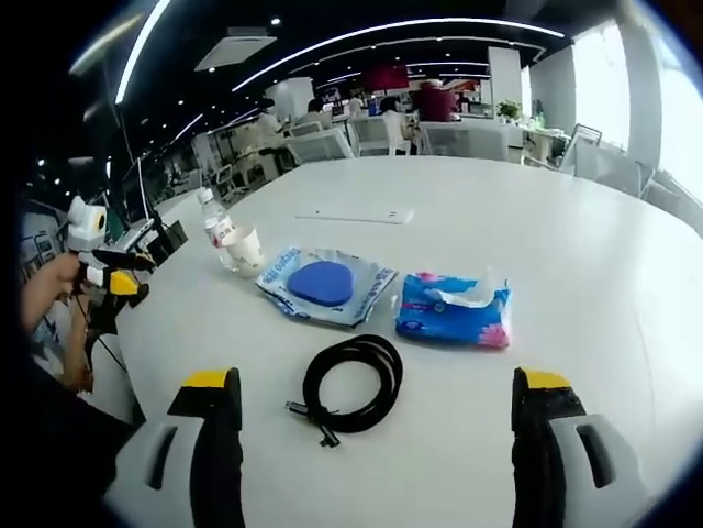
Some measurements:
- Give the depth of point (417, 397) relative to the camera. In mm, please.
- 209 mm
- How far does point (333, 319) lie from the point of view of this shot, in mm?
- 300 mm
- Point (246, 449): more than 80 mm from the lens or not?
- yes
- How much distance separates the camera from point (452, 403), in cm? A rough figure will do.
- 20 cm
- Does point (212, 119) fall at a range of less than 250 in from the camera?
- yes
